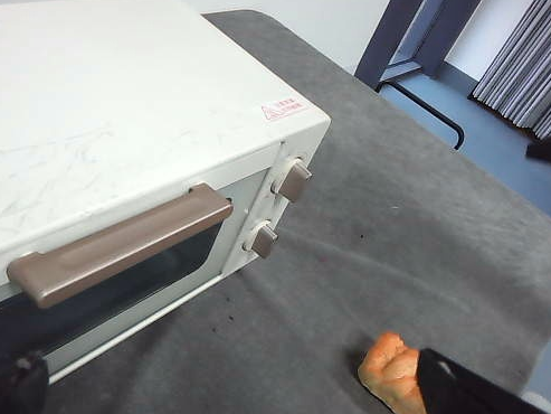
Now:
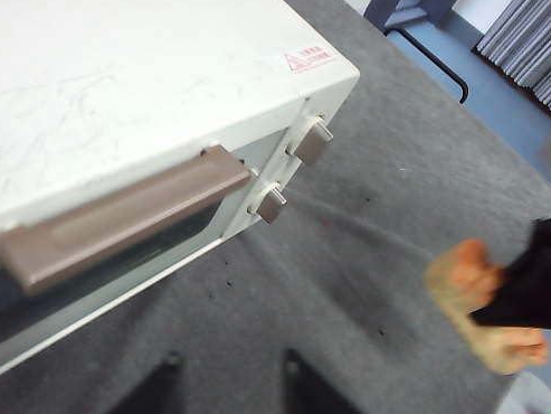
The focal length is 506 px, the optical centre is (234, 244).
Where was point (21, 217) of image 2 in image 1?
[35, 246]
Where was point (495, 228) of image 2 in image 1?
[489, 257]
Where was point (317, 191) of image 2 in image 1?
[313, 231]
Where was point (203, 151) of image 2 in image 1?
[191, 189]
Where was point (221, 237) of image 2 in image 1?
[221, 274]
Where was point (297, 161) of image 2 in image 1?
[284, 200]
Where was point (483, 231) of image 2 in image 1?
[477, 259]
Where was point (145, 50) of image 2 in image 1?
[138, 110]
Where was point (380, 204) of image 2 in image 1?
[374, 239]
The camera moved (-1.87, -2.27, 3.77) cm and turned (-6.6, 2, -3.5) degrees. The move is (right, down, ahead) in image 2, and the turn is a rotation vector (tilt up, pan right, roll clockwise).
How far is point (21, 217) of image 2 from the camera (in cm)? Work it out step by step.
In image 1: (35, 246)
Lens distortion: small
With the camera's turn undone = (35, 246) rotated by (6.6, -2, 3.5) degrees = (15, 174)
Disparity in y = 174 - 217 = -43 px
Pixels from centre = 174 - 244 = -70 px
Depth = (focal length * move down - pixels from centre * move ahead) / disparity = (506 * (-2.27) - (-70) * 3.77) / (-43) = (-1148.62 - (-263.9)) / (-43) = -884.72 / (-43) = 20.6 cm
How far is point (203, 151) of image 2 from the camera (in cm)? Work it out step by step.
In image 1: (191, 189)
Lens distortion: small
With the camera's turn undone = (191, 189) rotated by (6.6, -2, 3.5) degrees = (177, 126)
Disparity in x = 177 - 203 = -26 px
Pixels from centre = 177 - 234 = -57 px
Depth = (focal length * move right - pixels from centre * move ahead) / disparity = (506 * (-1.87) - (-57) * 3.77) / (-26) = (-946.22 - (-214.89)) / (-26) = -731.33 / (-26) = 28.1 cm
